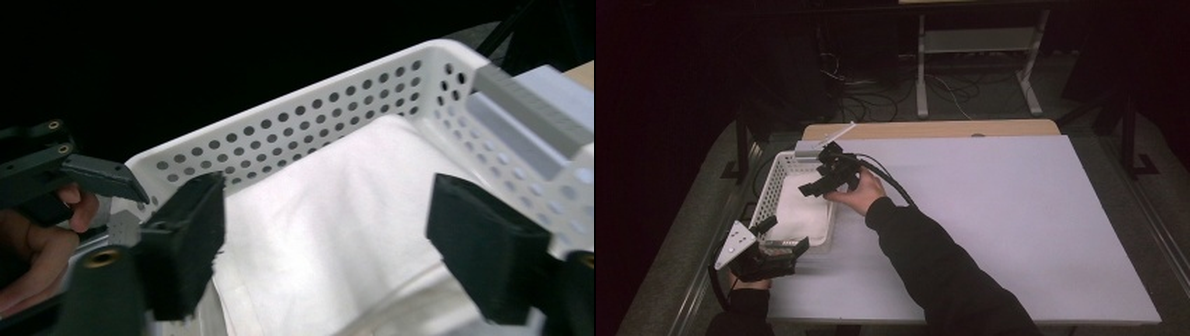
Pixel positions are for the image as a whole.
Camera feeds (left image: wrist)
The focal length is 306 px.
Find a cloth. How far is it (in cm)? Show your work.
Location: (336, 203)
Endpoints: (221, 296), (463, 171)
Size in the image = sqrt((463 - 221)^2 + (296 - 171)^2) = 272 px
Physical size: about 17.9 cm
Depth = focal length * physical size / size in the image = 306 * 17.9 / 272 = 20.1 cm
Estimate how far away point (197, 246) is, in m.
0.080
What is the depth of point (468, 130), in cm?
23.3
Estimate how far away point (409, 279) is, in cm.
16.4
